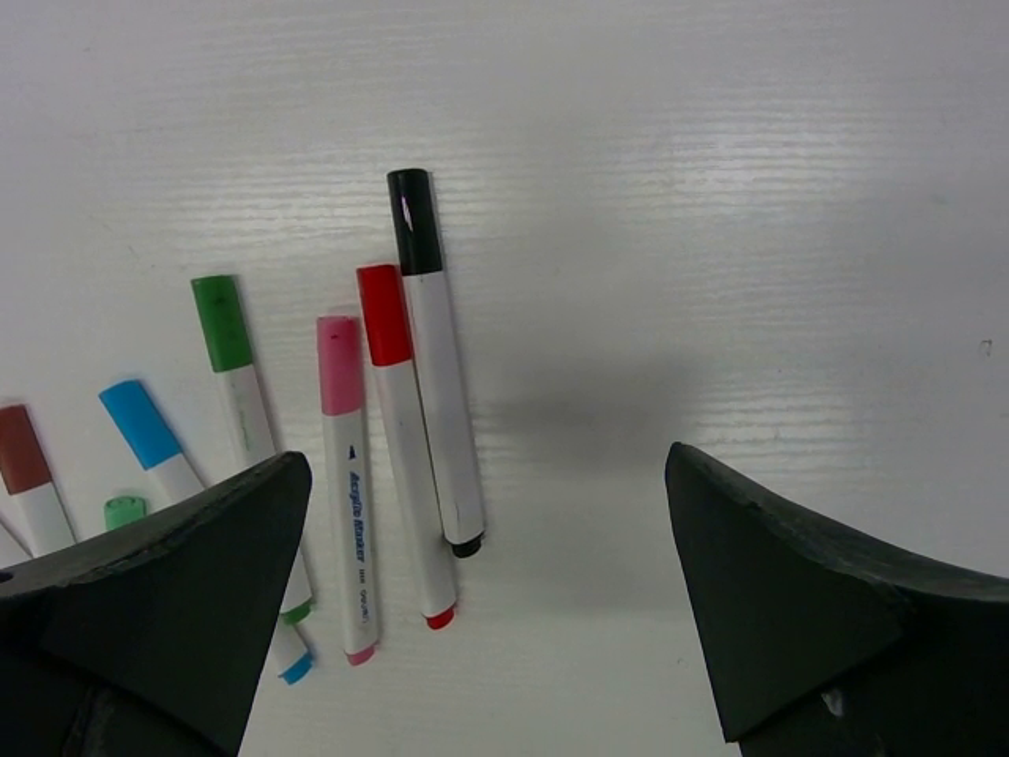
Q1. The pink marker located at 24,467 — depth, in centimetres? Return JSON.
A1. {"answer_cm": 21.9}

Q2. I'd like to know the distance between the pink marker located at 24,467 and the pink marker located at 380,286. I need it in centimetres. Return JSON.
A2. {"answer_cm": 14.9}

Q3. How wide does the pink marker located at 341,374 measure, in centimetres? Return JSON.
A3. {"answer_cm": 1.4}

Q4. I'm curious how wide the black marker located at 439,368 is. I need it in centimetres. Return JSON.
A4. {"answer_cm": 1.4}

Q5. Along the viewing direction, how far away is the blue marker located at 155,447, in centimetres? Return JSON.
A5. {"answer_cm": 21.1}

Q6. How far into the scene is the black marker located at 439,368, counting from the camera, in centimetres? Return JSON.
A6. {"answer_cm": 19.8}

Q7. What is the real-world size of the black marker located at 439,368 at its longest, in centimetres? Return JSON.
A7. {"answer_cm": 12.5}

